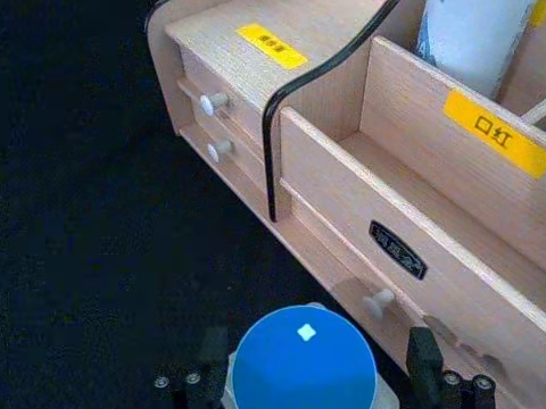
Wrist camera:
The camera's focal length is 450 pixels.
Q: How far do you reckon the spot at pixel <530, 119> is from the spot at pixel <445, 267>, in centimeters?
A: 7.5 cm.
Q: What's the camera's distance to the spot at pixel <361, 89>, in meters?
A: 0.231 m.
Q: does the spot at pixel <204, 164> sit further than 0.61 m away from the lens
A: No.
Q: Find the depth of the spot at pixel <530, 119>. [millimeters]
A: 178 mm.
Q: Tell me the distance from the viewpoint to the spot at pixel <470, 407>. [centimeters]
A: 12.7 cm.
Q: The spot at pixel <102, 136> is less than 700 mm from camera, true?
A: Yes.
